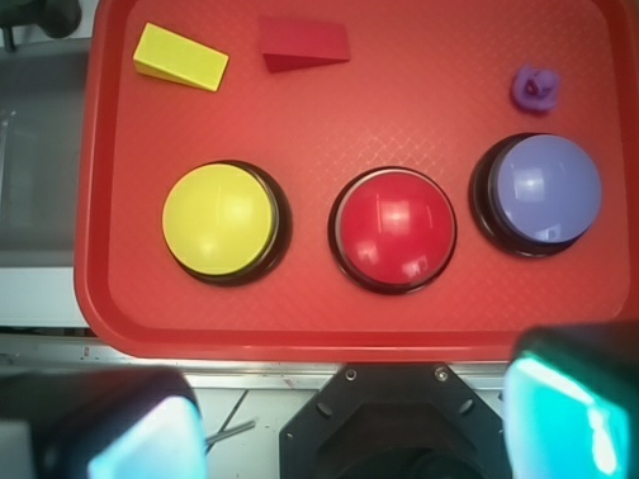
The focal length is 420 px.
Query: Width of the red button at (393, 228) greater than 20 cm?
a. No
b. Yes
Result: a.
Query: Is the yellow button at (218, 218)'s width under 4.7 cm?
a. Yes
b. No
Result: b.
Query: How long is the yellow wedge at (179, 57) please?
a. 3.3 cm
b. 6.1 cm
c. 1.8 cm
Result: b.
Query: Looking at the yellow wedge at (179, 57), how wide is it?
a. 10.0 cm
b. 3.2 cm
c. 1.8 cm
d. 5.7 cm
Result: b.
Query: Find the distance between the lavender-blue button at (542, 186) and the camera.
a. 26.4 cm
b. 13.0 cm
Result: a.
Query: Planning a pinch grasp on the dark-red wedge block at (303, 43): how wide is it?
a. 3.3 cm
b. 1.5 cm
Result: a.
